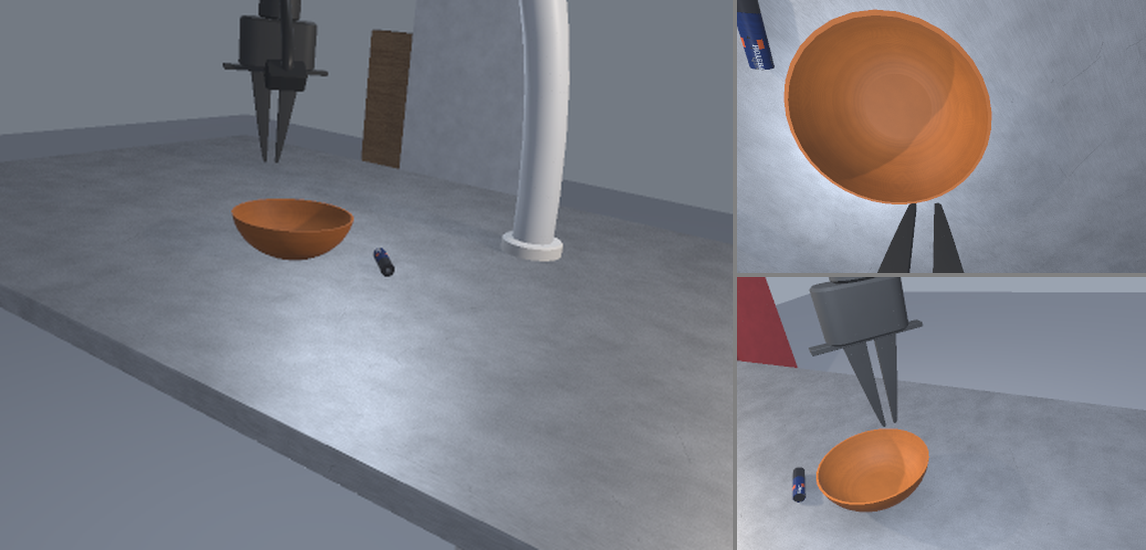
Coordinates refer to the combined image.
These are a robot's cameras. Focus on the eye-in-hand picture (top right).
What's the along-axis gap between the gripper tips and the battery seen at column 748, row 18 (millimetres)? 98 millimetres
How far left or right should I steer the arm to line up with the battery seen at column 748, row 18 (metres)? 0.136 metres to the left
